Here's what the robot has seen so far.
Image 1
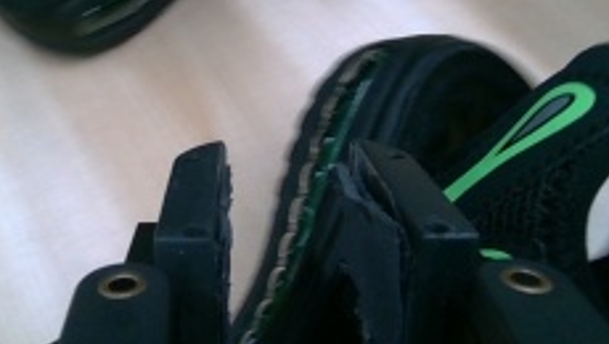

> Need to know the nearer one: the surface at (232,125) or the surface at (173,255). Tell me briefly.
Going with the surface at (173,255).
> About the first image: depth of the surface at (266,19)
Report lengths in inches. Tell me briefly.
Close to 8.4 inches.
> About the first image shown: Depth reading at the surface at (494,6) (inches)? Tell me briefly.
I'd estimate 8.4 inches.
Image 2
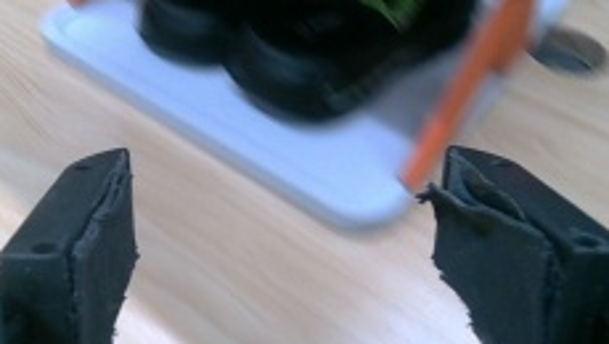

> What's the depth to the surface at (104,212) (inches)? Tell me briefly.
Roughly 3.1 inches.
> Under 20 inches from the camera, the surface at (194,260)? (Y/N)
Y
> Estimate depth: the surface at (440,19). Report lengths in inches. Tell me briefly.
Estimated at 12.7 inches.
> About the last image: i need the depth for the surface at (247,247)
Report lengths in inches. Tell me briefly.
Depth: 10.0 inches.
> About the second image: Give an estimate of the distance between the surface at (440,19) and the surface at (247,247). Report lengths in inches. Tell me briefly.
I'd say 6.6 inches.
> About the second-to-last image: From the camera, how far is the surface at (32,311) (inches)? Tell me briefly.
That's 6.7 inches.
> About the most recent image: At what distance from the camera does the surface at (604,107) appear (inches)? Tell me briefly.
Close to 13.3 inches.
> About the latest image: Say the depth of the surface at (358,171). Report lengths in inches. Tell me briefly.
It's about 10.8 inches away.
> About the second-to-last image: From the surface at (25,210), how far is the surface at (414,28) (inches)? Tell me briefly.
Just about 5.9 inches.
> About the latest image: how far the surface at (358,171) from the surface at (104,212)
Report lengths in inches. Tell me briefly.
About 8.0 inches.
